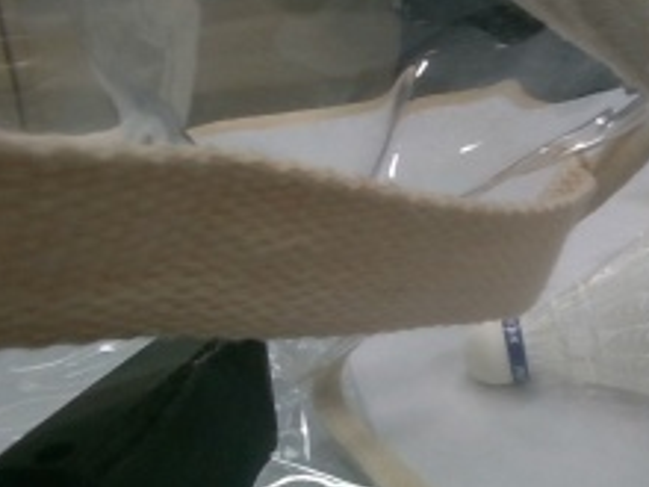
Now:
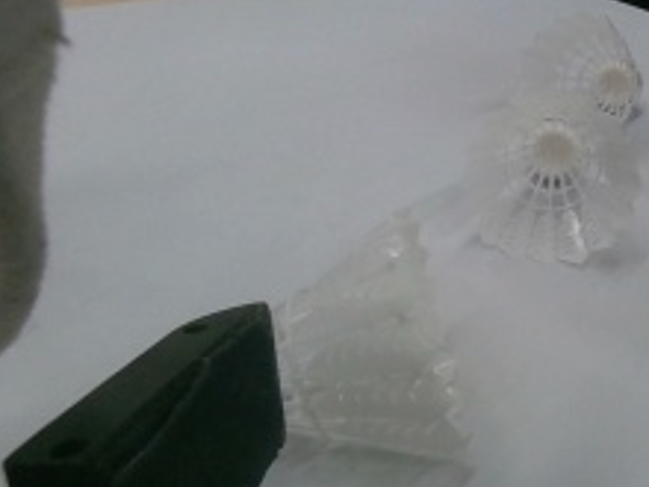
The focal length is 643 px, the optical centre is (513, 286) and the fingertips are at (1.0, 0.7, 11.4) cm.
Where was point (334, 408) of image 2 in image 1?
[618, 346]
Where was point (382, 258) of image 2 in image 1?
[647, 252]
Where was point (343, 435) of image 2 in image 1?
[615, 373]
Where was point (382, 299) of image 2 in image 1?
out of view
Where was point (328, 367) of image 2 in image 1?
[617, 318]
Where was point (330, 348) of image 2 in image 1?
[620, 305]
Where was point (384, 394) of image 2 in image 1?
out of view
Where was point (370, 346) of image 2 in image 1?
[646, 303]
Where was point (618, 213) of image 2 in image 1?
out of view
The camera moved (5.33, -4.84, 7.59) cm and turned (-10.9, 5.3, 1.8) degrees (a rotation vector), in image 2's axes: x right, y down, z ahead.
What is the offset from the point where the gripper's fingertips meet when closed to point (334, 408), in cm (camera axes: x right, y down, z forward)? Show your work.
In image 1: (618, 346)
Lens distortion: small
With the camera's turn undone = (618, 346) rotated by (10.9, -5.3, -1.8) degrees = (557, 221)
Shift in x = 557 − 334 = 223 px
Pixels from centre = 557 − 513 = 44 px
Depth = (focal length × move right − pixels from centre × move ahead) / shift = (643 × 5.33 − 44 × 7.59) / 223 = (3427.19 − 333.96) / 223 = 3093.23 / 223 = 13.9 cm
Right of the camera = (x − centre x) × depth / focal length = (334 − 513) × 13.9 / 643 = -3.9 cm
Down from the camera = (y − centre y) × depth / focal length = (408 − 286) × 13.9 / 643 = 2.6 cm
Offset = (right, down, depth) − fingertips = (-3.9, 2.6, 13.9) − (1.0, 0.7, 11.4) = (-4.9, 1.9, 2.5) cm
If I closed now, would that point be between the fingertips? no
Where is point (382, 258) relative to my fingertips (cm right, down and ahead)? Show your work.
In image 1: (647, 252)
Lens distortion: small
With the camera's turn undone = (647, 252) rotated by (10.9, -5.3, -1.8) degrees = (586, 125)
Shift in x = 586 − 382 = 204 px
Pixels from centre = 586 − 513 = 73 px
Depth = (focal length × move right − pixels from centre × move ahead) / shift = (643 × 5.33 − 73 × 7.59) / 204 = (3427.19 − 554.07) / 204 = 2873.12 / 204 = 14.1 cm
Right of the camera = (x − centre x) × depth / focal length = (382 − 513) × 14.1 / 643 = -2.9 cm
Down from the camera = (y − centre y) × depth / focal length = (258 − 286) × 14.1 / 643 = -0.6 cm
Offset = (right, down, depth) − fingertips = (-2.9, -0.6, 14.1) − (1.0, 0.7, 11.4) = (-3.9, -1.3, 2.7) cm
If I closed now, would that point be between the fingertips? no
